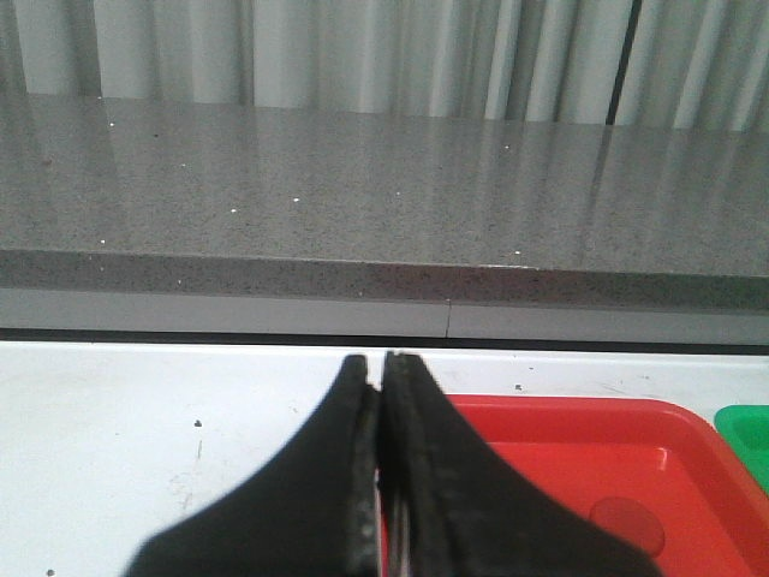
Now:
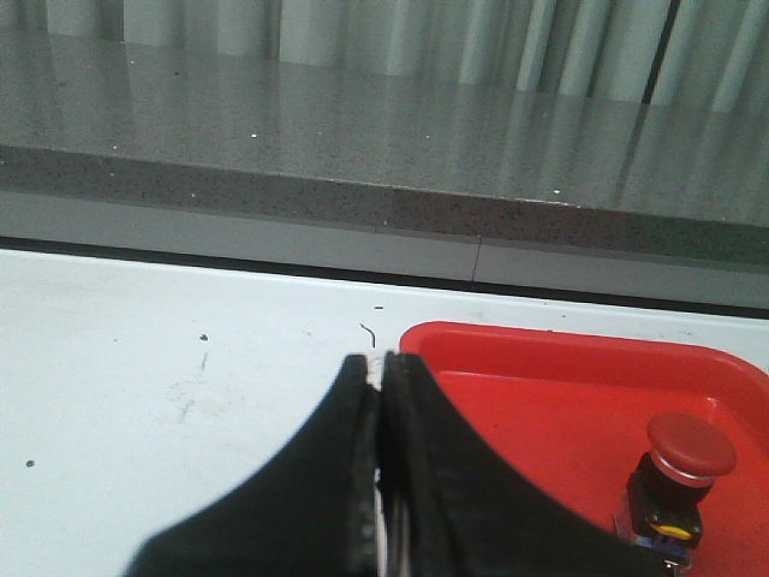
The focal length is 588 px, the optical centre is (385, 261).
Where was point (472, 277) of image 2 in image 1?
[446, 333]
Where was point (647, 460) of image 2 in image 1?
hidden
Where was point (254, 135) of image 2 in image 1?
[234, 210]
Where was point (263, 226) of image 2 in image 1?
[247, 303]
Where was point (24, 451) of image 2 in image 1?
[42, 559]
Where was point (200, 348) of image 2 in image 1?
[194, 435]
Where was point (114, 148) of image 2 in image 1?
[103, 242]
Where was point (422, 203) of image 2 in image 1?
[393, 274]
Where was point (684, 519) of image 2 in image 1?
out of view
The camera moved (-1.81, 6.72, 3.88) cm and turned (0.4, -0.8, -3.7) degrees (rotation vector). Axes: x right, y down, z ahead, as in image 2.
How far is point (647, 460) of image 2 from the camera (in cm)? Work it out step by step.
Match in image 1: hidden, so can't triangulate
Estimated depth ≈ 28.4 cm
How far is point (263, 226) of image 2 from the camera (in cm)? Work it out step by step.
Match in image 1: (247, 303)
Lens distortion: small
Without the rotation = (247, 303) rotated by (-0.4, 0.8, 3.7) degrees = (253, 298)
Disparity in y = 298 - 226 = 72 px
Pixels from centre = 298 - 261 = 37 px
Depth = (focal length * move down - pixels from centre * move ahead) / disparity = (588 * 6.72 - 37 * 3.88) / 72 = (3951.36 - 143.56) / 72 = 3807.8 / 72 = 52.9 cm
